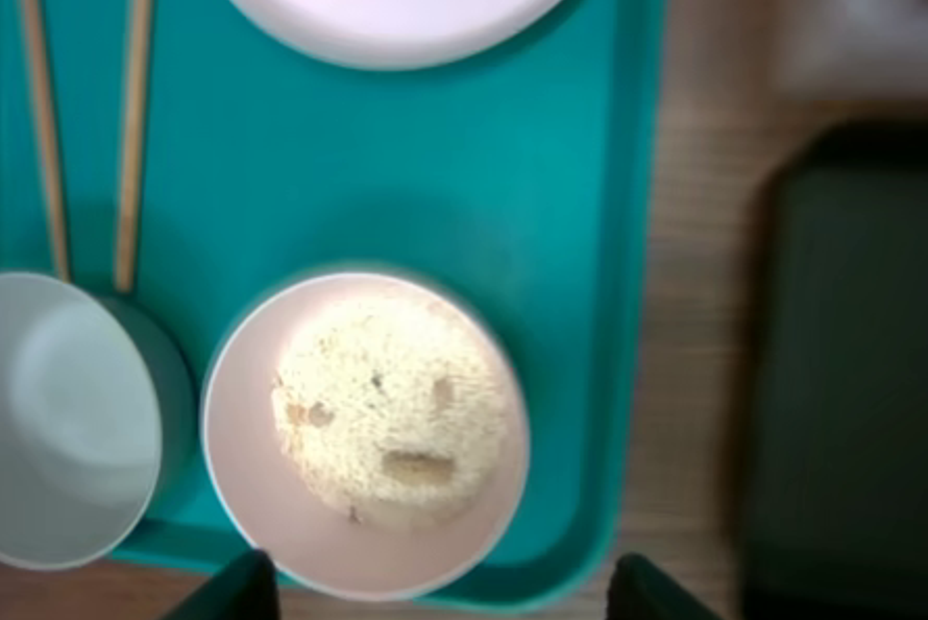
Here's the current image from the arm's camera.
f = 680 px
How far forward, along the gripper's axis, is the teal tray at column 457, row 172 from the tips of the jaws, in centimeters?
21.0 centimetres
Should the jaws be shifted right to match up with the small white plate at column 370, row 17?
no
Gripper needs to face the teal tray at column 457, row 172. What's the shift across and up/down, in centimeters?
0.6 centimetres to the right / 1.8 centimetres up
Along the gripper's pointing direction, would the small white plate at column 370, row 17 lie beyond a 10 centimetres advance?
yes
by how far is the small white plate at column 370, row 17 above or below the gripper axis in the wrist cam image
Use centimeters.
7.6 centimetres up
